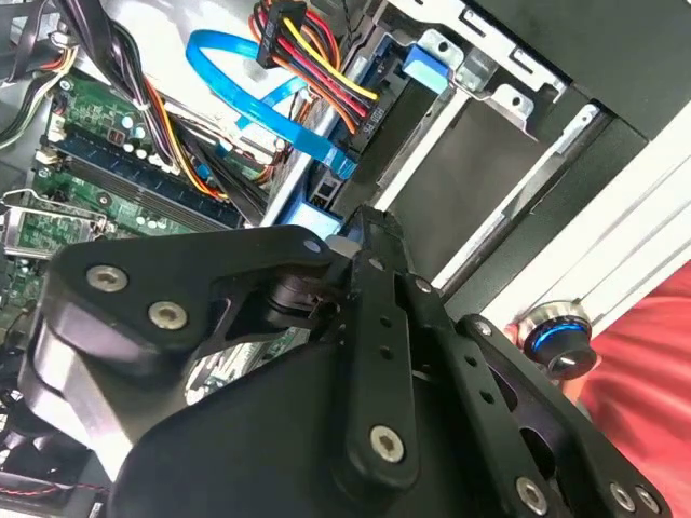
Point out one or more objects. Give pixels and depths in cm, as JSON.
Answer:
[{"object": "blue-lit button", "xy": [556, 336], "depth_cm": 41.3}]

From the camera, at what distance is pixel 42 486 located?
0.968 feet

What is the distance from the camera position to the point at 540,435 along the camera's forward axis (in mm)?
103

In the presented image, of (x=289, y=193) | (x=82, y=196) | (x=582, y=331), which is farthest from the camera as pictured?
(x=582, y=331)

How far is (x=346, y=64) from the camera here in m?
0.208

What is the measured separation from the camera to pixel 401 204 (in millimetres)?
336

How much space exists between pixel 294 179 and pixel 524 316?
0.339m

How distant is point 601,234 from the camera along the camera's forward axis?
1.276ft

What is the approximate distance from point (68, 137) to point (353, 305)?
0.283m

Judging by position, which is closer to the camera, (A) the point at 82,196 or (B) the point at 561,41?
(B) the point at 561,41

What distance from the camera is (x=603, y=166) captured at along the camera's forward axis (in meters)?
0.162

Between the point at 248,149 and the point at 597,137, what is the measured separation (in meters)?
0.190

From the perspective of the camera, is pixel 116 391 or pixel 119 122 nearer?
pixel 116 391

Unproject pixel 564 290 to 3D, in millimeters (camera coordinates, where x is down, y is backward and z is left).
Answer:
(35, -424, -220)

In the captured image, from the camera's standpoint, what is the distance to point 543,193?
168 millimetres

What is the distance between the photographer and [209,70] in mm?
155

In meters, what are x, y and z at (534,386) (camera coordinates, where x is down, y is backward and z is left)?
(0.033, -0.106, -0.048)

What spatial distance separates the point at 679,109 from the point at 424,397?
5.70 inches
